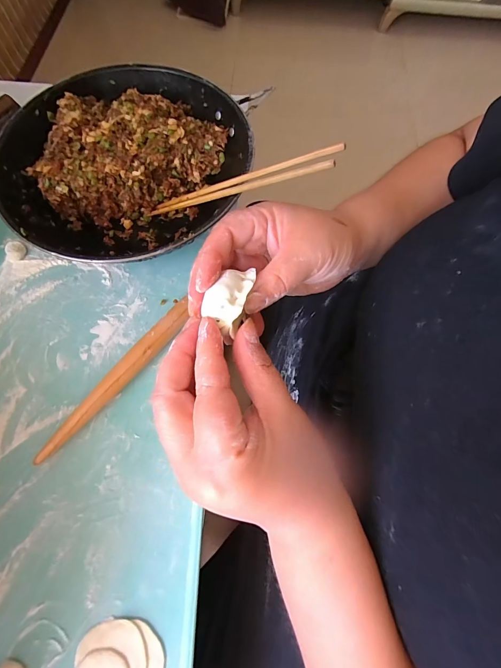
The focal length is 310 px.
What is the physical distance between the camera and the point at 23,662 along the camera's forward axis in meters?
0.296

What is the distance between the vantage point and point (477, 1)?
1384mm

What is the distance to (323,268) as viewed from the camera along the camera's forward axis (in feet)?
0.640

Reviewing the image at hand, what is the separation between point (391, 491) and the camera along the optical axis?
173mm

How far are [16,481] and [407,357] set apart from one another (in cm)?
39.4

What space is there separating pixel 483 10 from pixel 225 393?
2.327 m

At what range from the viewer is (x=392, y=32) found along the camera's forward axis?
1.472 meters

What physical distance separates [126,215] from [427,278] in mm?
392

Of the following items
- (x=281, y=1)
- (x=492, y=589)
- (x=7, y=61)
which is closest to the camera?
(x=492, y=589)

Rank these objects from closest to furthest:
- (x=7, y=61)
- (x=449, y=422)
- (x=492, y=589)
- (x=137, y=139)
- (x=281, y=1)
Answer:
(x=492, y=589) → (x=449, y=422) → (x=137, y=139) → (x=7, y=61) → (x=281, y=1)

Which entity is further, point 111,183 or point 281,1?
point 281,1

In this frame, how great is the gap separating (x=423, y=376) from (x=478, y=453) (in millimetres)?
40

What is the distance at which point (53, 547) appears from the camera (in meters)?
0.320

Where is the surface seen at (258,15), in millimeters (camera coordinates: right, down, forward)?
(36, -1664, 1476)

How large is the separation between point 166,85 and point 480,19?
6.566ft

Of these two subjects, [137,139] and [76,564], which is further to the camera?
[137,139]

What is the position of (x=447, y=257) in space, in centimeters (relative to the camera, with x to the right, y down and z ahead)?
(11.1, -4.5, 18.0)

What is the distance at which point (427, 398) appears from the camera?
17.1 centimetres

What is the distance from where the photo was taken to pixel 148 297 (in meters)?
0.398

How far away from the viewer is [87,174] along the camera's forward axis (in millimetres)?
366

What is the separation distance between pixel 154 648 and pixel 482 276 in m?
0.401

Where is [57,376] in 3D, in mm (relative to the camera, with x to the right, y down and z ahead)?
(-231, 48, 364)
